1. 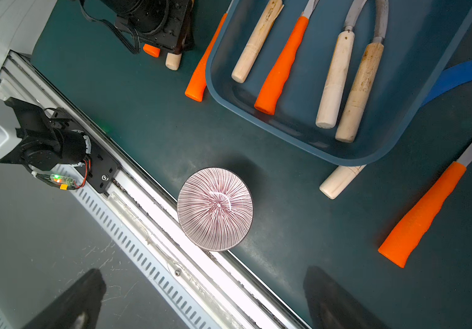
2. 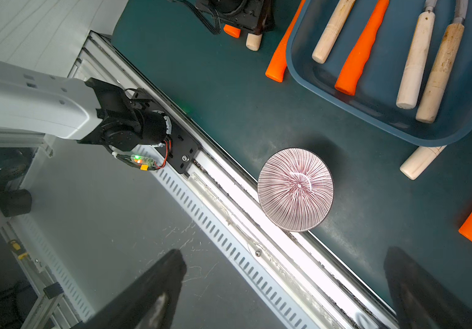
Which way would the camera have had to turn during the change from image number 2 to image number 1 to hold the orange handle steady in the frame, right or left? left
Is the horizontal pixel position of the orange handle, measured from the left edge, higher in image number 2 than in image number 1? yes
